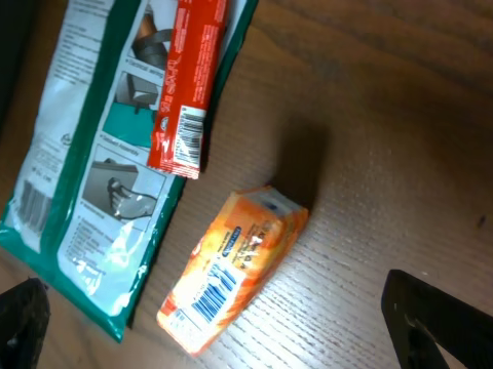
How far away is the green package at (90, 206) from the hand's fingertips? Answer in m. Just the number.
0.145
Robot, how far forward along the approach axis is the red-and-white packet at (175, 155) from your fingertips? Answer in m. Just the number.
0.108
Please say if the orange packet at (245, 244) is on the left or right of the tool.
right
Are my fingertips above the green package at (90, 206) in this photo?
no
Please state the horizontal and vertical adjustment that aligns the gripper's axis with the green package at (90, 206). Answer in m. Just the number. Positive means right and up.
-0.077, -0.033
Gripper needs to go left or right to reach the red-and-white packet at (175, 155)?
left
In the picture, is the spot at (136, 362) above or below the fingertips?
below
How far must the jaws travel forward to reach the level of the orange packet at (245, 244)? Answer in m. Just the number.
0.038
